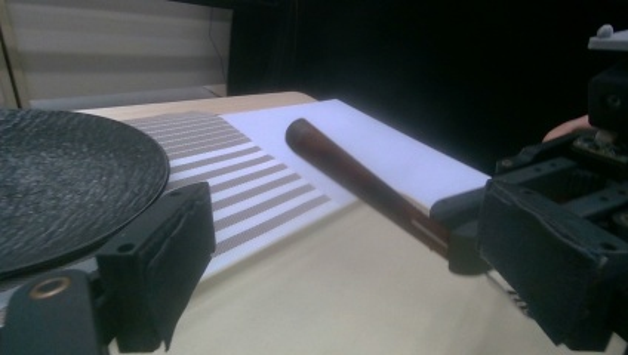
Let me know the depth of the spot at 236,261. Roughly is fine. Spell it out. Twenty-three centimetres
Could you work out the distance between the spot at 379,222 and the spot at 240,101? Roughly is fine. Spell it out. Thirty-five centimetres
Depth estimate for the spot at 379,222, please. Roughly is fine. Spell it out. Thirty-two centimetres
Report the point-to-point distance between the spot at 68,80 and the spot at 37,114. Roughly is fine. Spell it out. One hundred twenty centimetres
From the camera, how far is the spot at 280,303? Roughly is fine. Spell it out. Twenty-two centimetres
Tell me how far into the scene the spot at 240,101 sits, measured from the camera. Roughly is fine. Spell it out. Fifty-six centimetres
